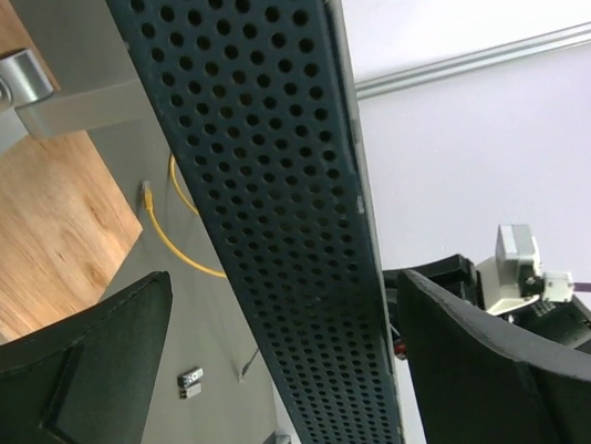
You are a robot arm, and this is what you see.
| the spot at pixel <221, 100> camera range | 93 mm. |
| depth of the spot at pixel <509, 23> | 845 mm. |
| depth to the spot at pixel <508, 370> | 74 mm. |
